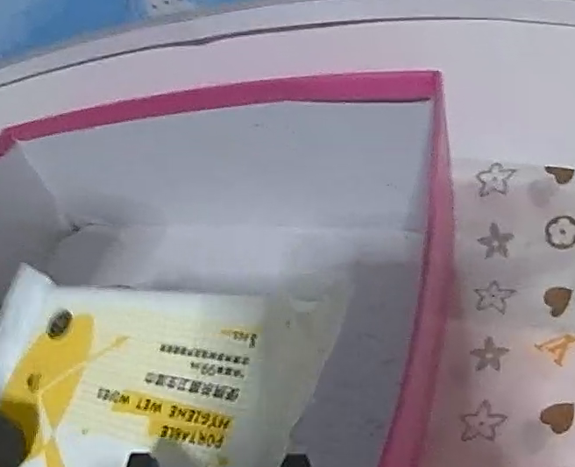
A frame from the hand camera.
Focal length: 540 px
From the viewpoint of this photo, the point at (x=538, y=336) is 10 inches away.
The point at (x=500, y=94) is at a depth of 10 inches.
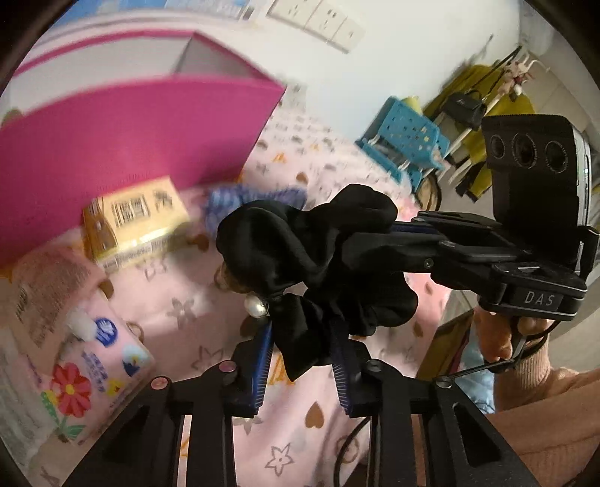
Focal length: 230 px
From the viewpoint of this photo, the point at (x=105, y=237) is 4 inches away.
The point at (x=206, y=121) is at a depth of 5 inches.
